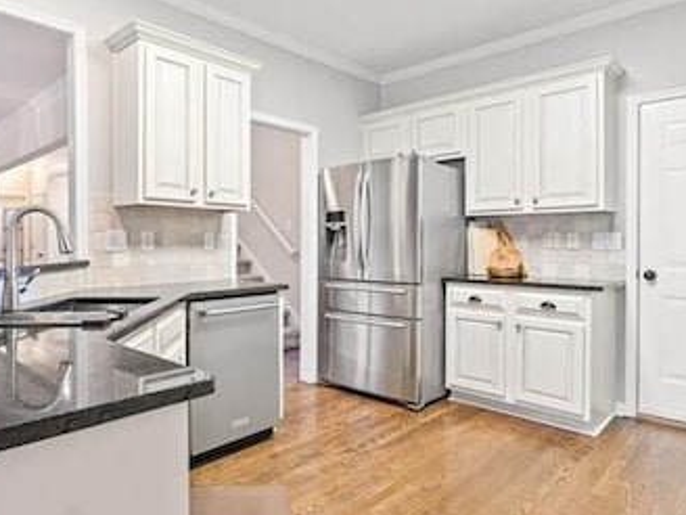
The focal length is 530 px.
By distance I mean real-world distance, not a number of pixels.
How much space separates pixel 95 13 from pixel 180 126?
0.74 meters

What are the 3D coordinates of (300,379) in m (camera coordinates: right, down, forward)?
(-0.36, 0.96, 4.28)

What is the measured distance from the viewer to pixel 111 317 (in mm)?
1791

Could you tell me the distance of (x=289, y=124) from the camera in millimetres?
3835

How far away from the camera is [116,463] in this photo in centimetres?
84

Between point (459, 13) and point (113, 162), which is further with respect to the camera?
point (459, 13)

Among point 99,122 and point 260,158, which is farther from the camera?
point 260,158

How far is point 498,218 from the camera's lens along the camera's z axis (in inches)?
157

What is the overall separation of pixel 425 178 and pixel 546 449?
1.74 meters

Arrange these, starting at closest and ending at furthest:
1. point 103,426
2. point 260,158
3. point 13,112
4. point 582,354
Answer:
point 103,426 → point 13,112 → point 582,354 → point 260,158

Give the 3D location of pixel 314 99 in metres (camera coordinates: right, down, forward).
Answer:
(-0.24, -1.24, 4.05)

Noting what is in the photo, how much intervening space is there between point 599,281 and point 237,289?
2.20 meters

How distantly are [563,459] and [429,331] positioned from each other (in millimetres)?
1134

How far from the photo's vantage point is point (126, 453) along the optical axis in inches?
33.4

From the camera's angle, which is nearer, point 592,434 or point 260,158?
point 592,434

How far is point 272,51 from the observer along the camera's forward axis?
12.2 ft

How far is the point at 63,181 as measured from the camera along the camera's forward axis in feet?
8.48

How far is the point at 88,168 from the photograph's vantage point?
105 inches

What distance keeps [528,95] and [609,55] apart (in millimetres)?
516

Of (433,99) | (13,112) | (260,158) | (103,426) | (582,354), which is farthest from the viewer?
(260,158)

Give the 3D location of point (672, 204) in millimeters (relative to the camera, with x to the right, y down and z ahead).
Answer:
(1917, -329, 3258)

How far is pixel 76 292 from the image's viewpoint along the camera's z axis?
2597 millimetres

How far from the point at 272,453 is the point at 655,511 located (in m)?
1.66
